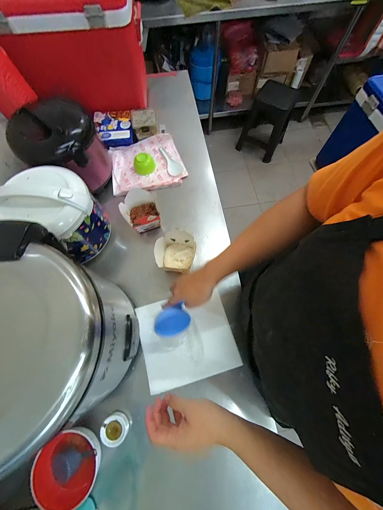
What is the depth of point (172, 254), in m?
0.66
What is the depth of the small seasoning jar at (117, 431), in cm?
54.8
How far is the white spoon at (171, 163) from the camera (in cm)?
85.5
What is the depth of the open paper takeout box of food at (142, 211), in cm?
72.7
